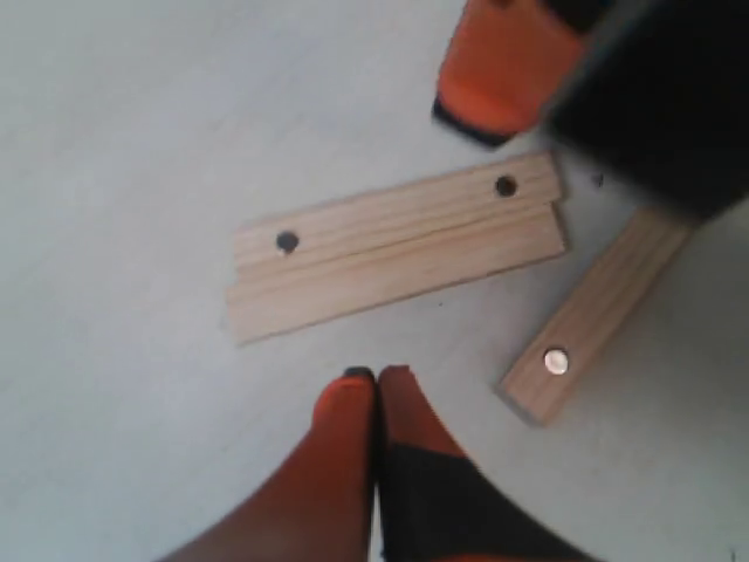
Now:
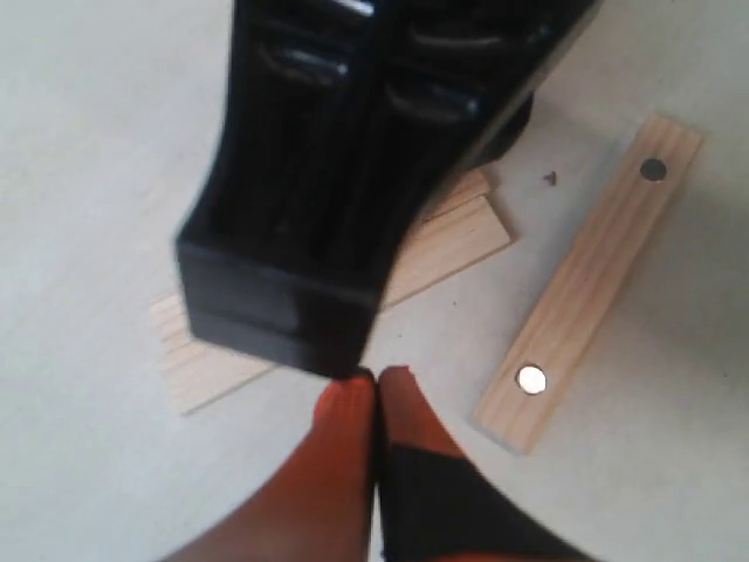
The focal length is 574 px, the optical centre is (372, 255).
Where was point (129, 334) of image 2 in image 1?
[195, 266]
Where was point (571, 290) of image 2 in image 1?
[602, 290]
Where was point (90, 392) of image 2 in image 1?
[154, 314]
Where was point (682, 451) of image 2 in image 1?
[678, 442]
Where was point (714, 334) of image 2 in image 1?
[719, 347]
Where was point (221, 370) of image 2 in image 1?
[278, 312]
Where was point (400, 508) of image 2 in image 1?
on the gripper
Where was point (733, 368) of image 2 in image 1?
[731, 378]
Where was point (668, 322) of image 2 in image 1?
[682, 331]
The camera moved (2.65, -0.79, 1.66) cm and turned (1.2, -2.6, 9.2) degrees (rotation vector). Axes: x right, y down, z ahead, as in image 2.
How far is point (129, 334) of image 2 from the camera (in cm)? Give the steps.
In image 1: (195, 266)
Lens distortion: small
Corrected for the turn = (195, 266) rotated by (-1.2, 2.6, -9.2) degrees = (228, 304)
Shift in x = 228 - 129 = 99 px
Pixels from centre = 228 - 372 = -144 px
Depth = (focal length * move right - pixels from centre * move ahead) / shift = (574 * 2.65 - (-144) * 1.66) / 99 = (1521.1 - (-239.04)) / 99 = 1760.14 / 99 = 17.8 cm
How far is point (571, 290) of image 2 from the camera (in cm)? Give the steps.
In image 1: (602, 290)
Lens distortion: small
Corrected for the turn = (602, 290) rotated by (-1.2, 2.6, -9.2) degrees = (637, 263)
Shift in x = 637 - 571 = 66 px
Pixels from centre = 637 - 372 = 265 px
Depth = (focal length * move right - pixels from centre * move ahead) / shift = (574 * 2.65 - 265 * 1.66) / 66 = (1521.1 - 439.9) / 66 = 1081.2 / 66 = 16.4 cm
